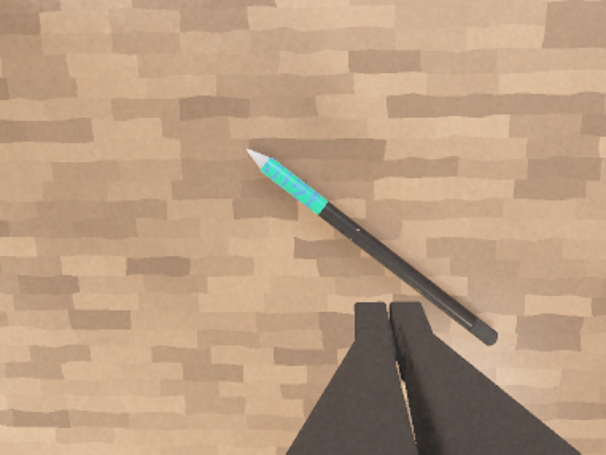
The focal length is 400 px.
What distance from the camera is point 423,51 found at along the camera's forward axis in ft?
0.53

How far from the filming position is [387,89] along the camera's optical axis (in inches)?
6.56

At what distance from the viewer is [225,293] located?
0.20 m

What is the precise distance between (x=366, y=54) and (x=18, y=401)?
247 millimetres

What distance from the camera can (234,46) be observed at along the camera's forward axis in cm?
17.1

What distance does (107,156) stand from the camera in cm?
19.3

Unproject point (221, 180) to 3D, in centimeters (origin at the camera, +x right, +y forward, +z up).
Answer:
(-3.6, 18.8, 2.2)

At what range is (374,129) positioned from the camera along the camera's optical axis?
17.2 cm

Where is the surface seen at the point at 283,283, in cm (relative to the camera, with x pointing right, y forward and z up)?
(-0.8, 19.8, -2.6)

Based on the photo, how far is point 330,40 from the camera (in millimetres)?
164

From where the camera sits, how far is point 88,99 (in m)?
0.19
